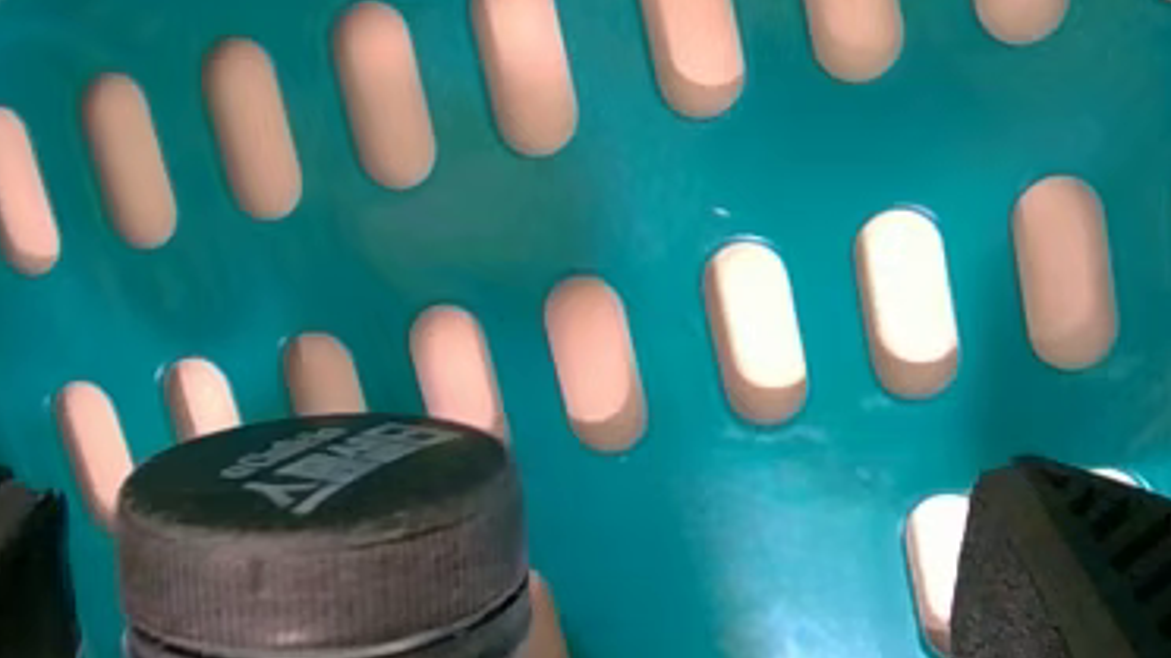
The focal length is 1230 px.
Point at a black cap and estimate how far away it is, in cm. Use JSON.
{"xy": [322, 568], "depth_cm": 10.7}
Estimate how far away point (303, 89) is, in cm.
15.1
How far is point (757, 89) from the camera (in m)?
0.143
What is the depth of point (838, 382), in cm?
14.9
